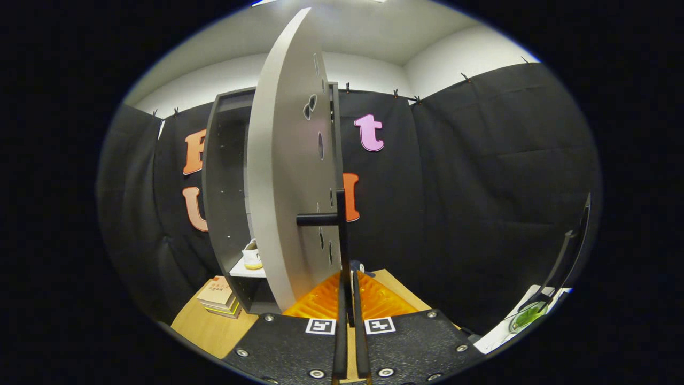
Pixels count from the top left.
what is distance between point [416, 267] and point [429, 186]
[cm] Return JSON.
Answer:
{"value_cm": 66.8}
I want to know how far point [259, 220] is from the camera. [cm] Return JSON.
Answer:
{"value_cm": 9.4}
If I'm looking through this camera, how far away is point [391, 303]? [cm] Return JSON.
Answer:
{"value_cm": 8.4}
What is the depth value of point [379, 225]? [cm] Return JSON.
Answer:
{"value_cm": 105.9}
Estimate the true distance between point [356, 177] and point [259, 220]. [cm] Return JSON.
Answer:
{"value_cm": 92.7}
